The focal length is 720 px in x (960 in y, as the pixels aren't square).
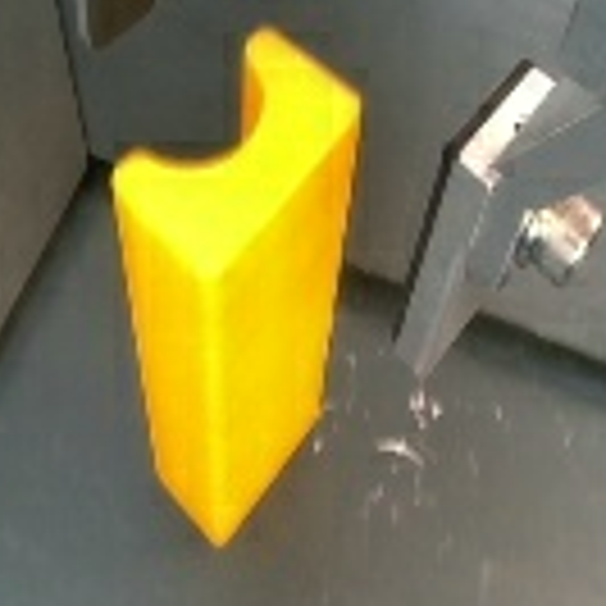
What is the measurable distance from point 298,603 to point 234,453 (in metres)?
0.046

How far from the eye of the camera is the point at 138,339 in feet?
0.549

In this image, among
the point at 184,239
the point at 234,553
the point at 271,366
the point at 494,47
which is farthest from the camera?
the point at 494,47

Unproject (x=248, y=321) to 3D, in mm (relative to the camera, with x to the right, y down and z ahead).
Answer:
(-12, 3, 151)

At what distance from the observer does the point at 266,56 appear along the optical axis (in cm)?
15.6

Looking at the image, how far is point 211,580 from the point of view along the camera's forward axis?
205mm

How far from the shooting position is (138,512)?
0.696 feet

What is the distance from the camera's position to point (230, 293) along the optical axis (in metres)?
0.137

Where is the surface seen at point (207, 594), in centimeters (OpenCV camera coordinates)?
(-2.8, 6.3, 20.4)

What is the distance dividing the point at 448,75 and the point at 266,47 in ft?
0.321

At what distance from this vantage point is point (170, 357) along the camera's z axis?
0.519 ft

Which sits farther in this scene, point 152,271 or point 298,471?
point 298,471

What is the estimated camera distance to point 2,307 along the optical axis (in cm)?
22.7

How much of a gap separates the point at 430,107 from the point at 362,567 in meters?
0.111

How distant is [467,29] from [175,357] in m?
0.135

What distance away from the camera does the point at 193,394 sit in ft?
0.528

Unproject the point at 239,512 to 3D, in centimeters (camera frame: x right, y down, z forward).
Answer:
(-1.9, 4.5, 20.6)

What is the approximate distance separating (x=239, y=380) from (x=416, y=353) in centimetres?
4.5

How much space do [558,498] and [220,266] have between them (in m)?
0.142

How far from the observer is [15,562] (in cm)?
20.2

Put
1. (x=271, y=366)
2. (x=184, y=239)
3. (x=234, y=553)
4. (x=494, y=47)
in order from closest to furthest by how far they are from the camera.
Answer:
(x=184, y=239), (x=271, y=366), (x=234, y=553), (x=494, y=47)

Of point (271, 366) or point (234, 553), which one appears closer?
point (271, 366)
